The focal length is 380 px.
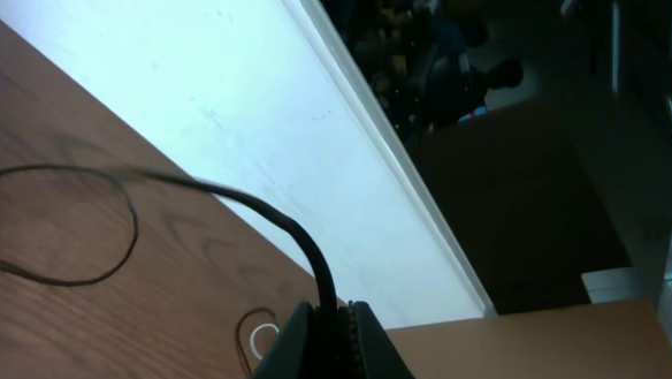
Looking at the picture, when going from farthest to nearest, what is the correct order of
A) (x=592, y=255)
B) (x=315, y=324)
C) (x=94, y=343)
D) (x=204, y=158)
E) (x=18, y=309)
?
(x=592, y=255) > (x=204, y=158) > (x=94, y=343) > (x=18, y=309) > (x=315, y=324)

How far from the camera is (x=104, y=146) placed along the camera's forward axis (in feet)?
1.893

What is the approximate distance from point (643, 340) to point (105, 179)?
3.949ft

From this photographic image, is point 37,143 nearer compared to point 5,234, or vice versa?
point 5,234

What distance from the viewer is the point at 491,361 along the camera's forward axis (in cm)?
104.0

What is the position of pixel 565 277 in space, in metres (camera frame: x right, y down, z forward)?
(0.652, 0.249, 1.060)

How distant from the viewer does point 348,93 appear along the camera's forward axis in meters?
0.555

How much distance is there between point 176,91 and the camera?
1.864 ft

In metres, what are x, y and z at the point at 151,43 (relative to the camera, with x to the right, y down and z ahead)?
(-0.255, -0.201, 0.509)

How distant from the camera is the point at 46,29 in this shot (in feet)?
1.644

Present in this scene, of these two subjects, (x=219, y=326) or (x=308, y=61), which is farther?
(x=219, y=326)

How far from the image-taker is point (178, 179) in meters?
0.692

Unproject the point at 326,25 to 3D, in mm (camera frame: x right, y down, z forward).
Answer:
(-13, -220, 502)

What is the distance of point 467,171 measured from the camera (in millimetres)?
1433

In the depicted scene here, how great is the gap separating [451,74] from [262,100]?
2.293 meters

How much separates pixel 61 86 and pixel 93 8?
0.138 m

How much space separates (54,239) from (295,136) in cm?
36.6

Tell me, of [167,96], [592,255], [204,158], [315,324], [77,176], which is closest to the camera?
[315,324]

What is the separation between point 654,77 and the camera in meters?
2.794

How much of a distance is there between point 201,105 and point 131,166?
16.0 cm

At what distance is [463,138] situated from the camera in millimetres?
1535

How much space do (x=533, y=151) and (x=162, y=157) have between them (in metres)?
1.221

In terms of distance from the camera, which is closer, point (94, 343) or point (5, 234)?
point (5, 234)
